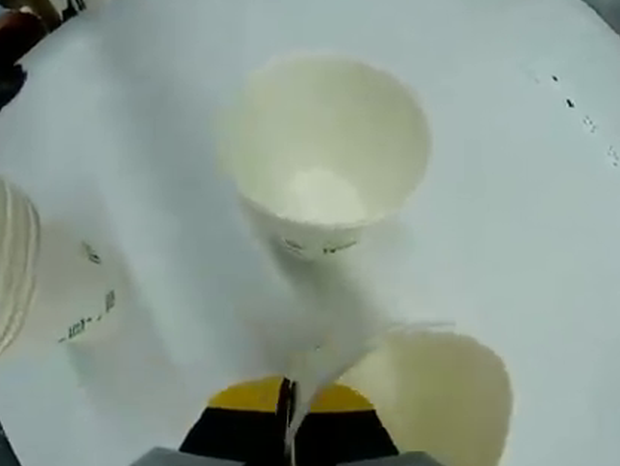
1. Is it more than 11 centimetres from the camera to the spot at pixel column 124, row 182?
yes
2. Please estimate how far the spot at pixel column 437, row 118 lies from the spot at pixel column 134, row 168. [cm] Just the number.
21.0
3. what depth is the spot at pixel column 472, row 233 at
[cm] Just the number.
17.1
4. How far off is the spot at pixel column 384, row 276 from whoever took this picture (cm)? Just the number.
16.3
